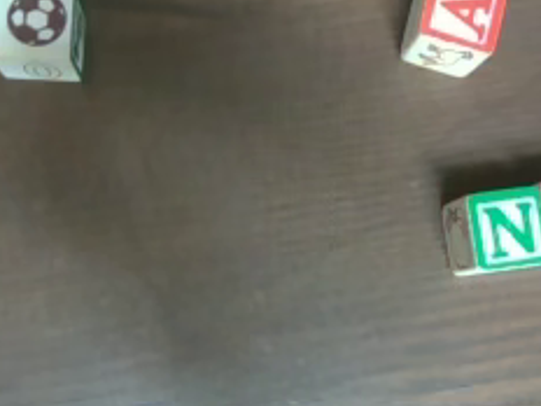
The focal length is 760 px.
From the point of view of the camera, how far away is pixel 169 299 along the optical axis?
0.982ft

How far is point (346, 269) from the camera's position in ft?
1.01

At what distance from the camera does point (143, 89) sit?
31.1 centimetres

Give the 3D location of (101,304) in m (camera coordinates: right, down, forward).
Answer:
(-0.067, 0.040, 0.296)

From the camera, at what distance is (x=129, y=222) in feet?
0.99

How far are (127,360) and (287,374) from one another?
6.4 cm

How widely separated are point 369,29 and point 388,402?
6.11 inches

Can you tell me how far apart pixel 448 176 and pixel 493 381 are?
0.283ft

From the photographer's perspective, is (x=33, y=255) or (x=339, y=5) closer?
(x=33, y=255)

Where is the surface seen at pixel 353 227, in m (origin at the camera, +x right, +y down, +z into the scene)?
(0.034, 0.010, 0.312)

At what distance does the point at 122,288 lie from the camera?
29.8 cm

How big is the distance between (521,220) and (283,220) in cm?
9.2

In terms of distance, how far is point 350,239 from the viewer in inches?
12.23

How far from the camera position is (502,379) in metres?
0.31

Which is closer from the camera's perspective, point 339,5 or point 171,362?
point 171,362

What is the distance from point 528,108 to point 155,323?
7.13 inches

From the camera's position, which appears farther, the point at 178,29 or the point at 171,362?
the point at 178,29

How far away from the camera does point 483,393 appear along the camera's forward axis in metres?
0.31

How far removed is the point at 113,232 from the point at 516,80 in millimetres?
182

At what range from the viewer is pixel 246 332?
0.30 metres

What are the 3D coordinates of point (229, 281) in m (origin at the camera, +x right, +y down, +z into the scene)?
(-0.017, 0.031, 0.303)
